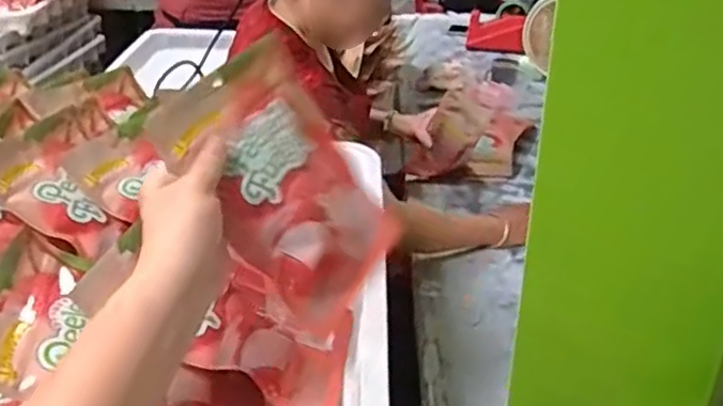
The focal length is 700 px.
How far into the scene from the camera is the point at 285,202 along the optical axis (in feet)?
1.773

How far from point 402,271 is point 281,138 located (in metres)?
0.551

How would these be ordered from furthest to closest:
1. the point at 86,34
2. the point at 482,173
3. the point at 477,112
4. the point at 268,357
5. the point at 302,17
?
the point at 86,34 → the point at 482,173 → the point at 477,112 → the point at 302,17 → the point at 268,357

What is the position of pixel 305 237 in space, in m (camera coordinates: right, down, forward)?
(-0.044, 0.028, 0.558)

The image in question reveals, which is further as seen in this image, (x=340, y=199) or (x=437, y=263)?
(x=437, y=263)

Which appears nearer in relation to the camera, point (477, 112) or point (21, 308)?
point (21, 308)

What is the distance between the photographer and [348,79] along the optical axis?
116.9cm

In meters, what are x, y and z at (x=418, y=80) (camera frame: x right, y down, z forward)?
(0.141, -0.301, 1.730)

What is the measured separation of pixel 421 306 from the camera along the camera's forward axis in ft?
3.294

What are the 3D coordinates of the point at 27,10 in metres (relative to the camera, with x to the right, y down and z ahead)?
(-0.967, -0.559, 2.037)

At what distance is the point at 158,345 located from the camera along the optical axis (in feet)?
1.385

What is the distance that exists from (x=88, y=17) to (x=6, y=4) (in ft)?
1.537

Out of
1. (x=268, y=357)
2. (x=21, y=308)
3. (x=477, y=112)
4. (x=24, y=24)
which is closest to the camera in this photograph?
(x=21, y=308)

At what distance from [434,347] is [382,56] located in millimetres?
743

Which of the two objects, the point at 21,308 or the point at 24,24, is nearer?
the point at 21,308

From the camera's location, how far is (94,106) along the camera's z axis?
77.5cm

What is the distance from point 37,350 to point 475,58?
1.629 m

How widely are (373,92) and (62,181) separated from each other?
0.876m

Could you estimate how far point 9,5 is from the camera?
78.61 inches

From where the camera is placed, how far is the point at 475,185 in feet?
4.262

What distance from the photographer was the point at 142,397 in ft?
1.364

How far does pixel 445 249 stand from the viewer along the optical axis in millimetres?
1101

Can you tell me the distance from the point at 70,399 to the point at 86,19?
2310mm
